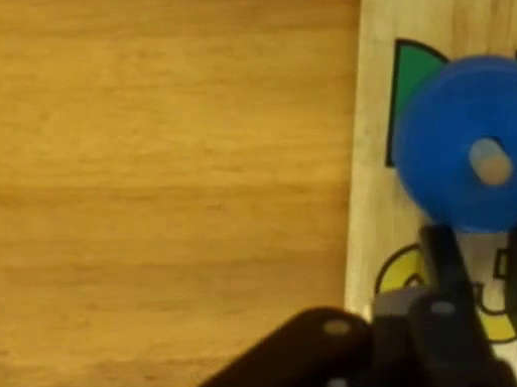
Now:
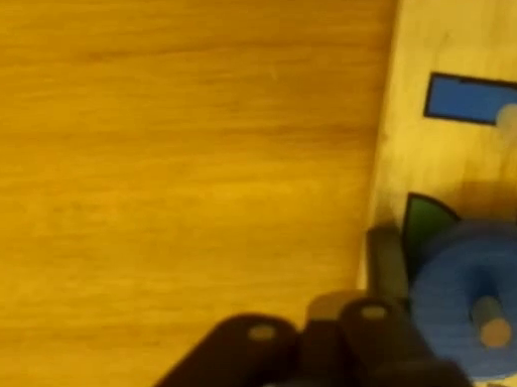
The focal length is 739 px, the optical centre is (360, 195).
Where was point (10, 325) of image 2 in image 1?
[70, 183]
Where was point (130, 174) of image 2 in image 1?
[198, 19]
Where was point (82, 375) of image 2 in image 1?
[142, 240]
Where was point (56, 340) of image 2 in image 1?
[117, 201]
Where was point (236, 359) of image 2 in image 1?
on the gripper
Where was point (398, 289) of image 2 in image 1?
on the gripper
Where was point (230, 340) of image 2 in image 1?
on the gripper
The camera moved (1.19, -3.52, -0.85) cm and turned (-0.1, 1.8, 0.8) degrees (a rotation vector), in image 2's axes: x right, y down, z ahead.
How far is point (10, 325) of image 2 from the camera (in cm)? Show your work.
Same point in image 1: (70, 183)
Lens distortion: small
With the camera's turn undone = (70, 183) rotated by (0.1, -1.8, -0.8) degrees = (43, 186)
Disparity in y = 186 - 325 = -139 px
Pixels from centre = 186 - 195 = -9 px
Depth = (focal length * move down - pixels from centre * move ahead) / disparity = (739 * (-3.52) - (-9) * (-0.85)) / (-139) = (-2601.28 - 7.65) / (-139) = -2608.93 / (-139) = 18.8 cm
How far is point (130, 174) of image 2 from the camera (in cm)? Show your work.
Same point in image 1: (198, 19)
Lens distortion: small
With the camera's turn undone = (198, 19) rotated by (0.1, -1.8, -0.8) degrees = (171, 19)
Disparity in y = 19 - 174 = -155 px
Pixels from centre = 19 - 195 = -176 px
Depth = (focal length * move down - pixels from centre * move ahead) / disparity = (739 * (-3.52) - (-176) * (-0.85)) / (-155) = (-2601.28 - 149.6) / (-155) = -2750.88 / (-155) = 17.7 cm
